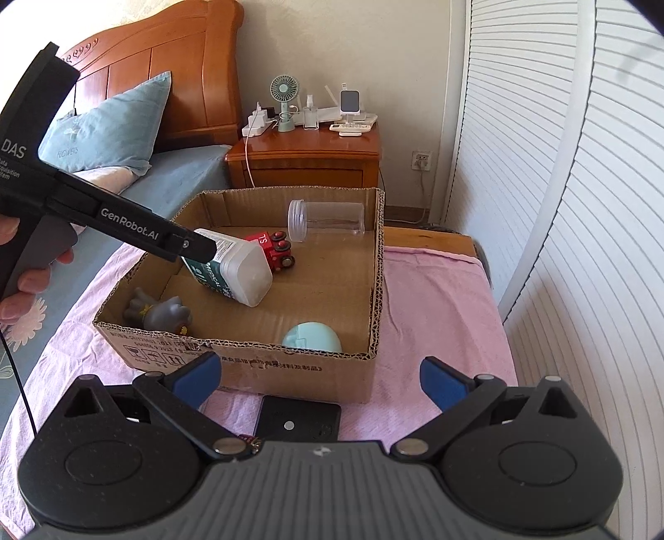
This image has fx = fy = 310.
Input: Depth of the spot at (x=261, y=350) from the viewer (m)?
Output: 0.200 m
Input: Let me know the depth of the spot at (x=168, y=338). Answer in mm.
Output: 212 mm
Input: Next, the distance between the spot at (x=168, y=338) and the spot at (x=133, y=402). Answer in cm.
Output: 15.1 cm
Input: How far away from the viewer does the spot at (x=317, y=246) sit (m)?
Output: 0.384 m
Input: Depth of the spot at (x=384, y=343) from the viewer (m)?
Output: 0.294 m
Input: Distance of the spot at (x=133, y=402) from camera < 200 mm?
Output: yes
